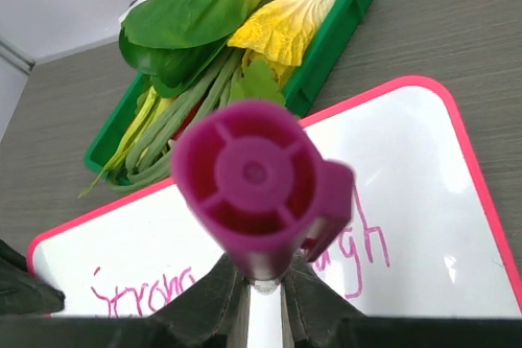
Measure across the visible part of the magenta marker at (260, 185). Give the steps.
True size ~ 2.0 cm
Edge pixels: (207, 230), (312, 144)
Apparent size = sqrt((312 - 207)**2 + (230 - 144)**2) = 136 px
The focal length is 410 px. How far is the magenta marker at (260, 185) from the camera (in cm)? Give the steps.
Distance from the camera = focal length * true size / apparent size = 410 * 2.0 / 136 = 6.0 cm
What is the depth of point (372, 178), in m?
0.250
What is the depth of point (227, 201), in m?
0.060
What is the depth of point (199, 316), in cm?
8.0
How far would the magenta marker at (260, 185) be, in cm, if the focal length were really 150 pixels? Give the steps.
Distance from the camera = focal length * true size / apparent size = 150 * 2.0 / 136 = 2.2 cm
